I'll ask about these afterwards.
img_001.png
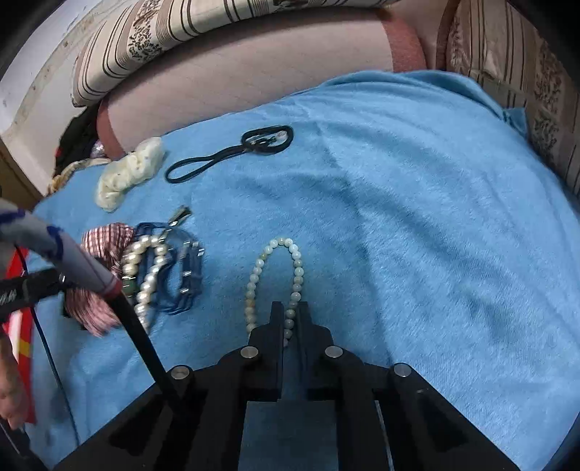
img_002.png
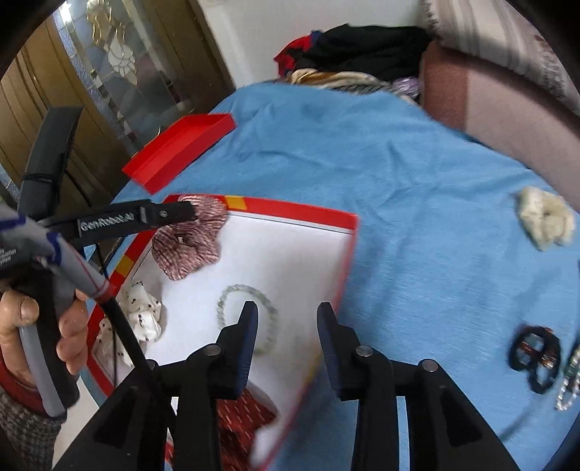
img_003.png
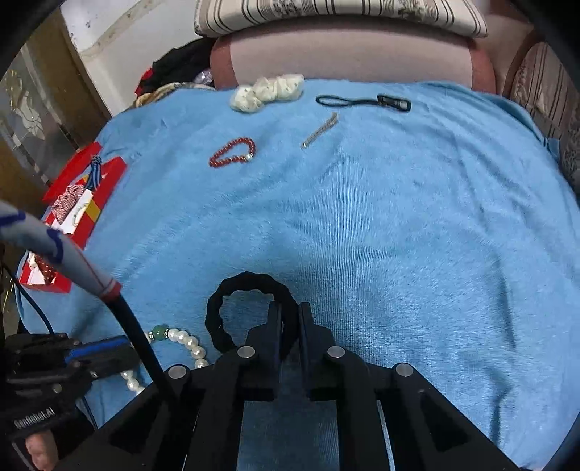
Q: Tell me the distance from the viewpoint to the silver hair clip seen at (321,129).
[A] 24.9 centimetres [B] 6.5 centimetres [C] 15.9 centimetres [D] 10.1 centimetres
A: A
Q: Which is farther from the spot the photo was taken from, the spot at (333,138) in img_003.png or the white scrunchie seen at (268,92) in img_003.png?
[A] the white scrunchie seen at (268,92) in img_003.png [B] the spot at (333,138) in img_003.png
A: A
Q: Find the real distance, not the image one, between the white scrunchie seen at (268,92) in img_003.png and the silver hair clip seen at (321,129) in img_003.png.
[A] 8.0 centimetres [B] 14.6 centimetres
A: B
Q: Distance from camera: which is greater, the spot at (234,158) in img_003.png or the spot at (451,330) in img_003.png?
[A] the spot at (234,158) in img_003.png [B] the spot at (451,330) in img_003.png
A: A
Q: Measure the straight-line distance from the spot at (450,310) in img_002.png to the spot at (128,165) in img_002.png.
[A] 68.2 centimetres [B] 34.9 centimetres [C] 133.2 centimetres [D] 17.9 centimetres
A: A
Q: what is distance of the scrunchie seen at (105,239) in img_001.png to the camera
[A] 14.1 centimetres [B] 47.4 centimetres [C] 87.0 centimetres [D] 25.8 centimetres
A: A
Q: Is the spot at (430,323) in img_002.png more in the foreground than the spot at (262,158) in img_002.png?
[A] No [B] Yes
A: B
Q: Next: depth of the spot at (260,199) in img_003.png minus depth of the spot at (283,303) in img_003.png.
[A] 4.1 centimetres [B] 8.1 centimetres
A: B
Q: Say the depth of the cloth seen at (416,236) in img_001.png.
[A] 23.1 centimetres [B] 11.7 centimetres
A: B
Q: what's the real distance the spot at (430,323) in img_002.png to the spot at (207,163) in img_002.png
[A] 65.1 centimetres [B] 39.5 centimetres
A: B
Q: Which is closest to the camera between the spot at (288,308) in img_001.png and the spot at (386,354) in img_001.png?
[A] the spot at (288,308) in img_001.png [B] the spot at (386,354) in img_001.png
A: B
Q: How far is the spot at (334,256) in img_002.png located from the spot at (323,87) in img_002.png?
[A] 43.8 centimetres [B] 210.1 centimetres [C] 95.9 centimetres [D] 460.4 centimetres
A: A
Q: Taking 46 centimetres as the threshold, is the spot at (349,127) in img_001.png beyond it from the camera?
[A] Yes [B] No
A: B
